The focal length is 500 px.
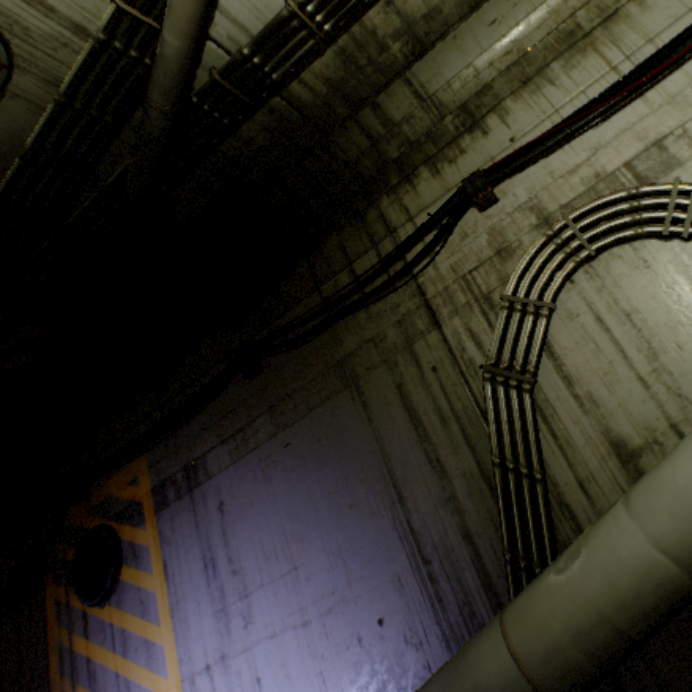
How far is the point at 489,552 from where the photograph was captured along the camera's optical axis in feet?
12.8

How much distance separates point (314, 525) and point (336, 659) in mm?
1028

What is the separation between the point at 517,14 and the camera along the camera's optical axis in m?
4.26

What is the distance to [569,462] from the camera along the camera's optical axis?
11.9 feet

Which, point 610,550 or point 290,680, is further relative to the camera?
point 290,680

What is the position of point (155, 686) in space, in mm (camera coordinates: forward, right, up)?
(5692, -1811, -3291)

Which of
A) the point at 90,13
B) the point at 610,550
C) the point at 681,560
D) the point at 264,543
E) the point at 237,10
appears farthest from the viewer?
the point at 264,543

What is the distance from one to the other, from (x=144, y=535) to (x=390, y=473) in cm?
324

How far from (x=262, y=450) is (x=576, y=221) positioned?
371cm

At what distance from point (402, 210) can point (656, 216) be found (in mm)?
2299

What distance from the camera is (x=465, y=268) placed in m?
4.36

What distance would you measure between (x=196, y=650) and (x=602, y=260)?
17.1 ft

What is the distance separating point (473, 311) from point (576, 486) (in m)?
1.56

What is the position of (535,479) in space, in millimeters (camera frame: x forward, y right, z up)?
(3697, 1404, -966)

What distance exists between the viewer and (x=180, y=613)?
566cm

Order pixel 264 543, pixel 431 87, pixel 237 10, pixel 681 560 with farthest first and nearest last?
pixel 264 543, pixel 431 87, pixel 237 10, pixel 681 560

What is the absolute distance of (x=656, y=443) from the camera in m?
3.32

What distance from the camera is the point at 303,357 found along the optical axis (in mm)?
5298

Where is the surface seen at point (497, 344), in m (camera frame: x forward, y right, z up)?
(4.01, 1.25, 0.02)

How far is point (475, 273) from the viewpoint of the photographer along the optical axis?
14.1 feet

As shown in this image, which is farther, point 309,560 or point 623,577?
point 309,560

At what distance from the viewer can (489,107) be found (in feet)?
14.6

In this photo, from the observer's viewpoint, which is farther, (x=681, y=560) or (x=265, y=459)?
(x=265, y=459)
